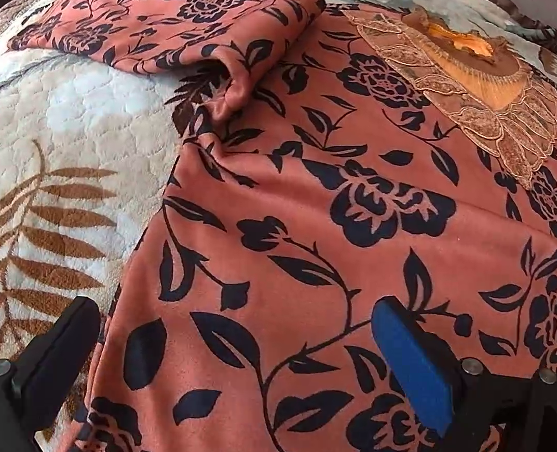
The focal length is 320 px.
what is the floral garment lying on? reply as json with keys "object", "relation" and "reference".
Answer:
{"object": "floral garment", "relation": "on", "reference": "quilted bed cover"}
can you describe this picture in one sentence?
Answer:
a robot gripper is held over an orange-pink garment with dark floral print and a lacy tan neckline, spread out on a pale quilted cover with brown leaf patterns.
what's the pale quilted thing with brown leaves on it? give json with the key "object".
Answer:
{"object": "blanket or bedspread"}
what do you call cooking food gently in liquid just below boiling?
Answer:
simmering
Seen from the camera, which is farther off, pixel x=472, y=211 or pixel x=378, y=50? Return JSON.
Answer:
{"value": "pixel x=378, y=50"}
